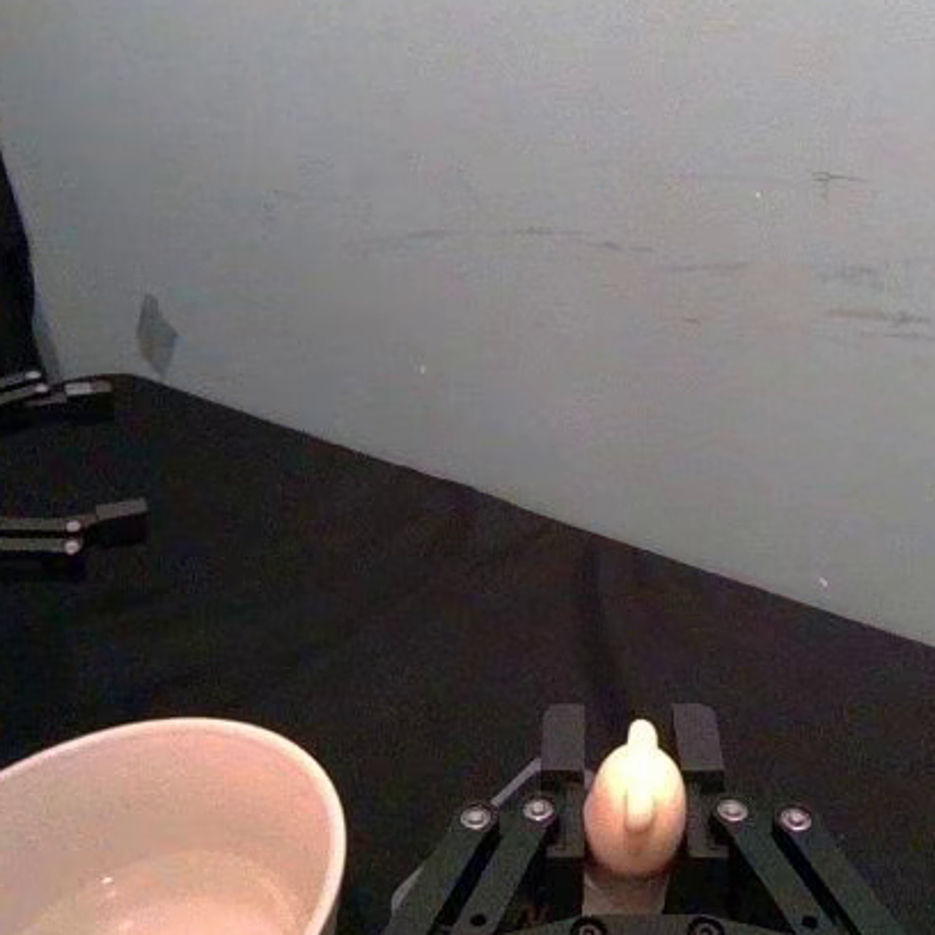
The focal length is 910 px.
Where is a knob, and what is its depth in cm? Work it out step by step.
Position in the image: (633, 791)
Opposite edges: (587, 799), (686, 799)
Size in pixels = 686 − 587 = 99 px
True size ≈ 1.5 cm
Depth = focal length × true size / size in pixels = 910 × 1.5 / 99 = 13.8 cm
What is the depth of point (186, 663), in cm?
44.4
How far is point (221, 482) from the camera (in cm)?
62.4
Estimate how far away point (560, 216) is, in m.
0.497
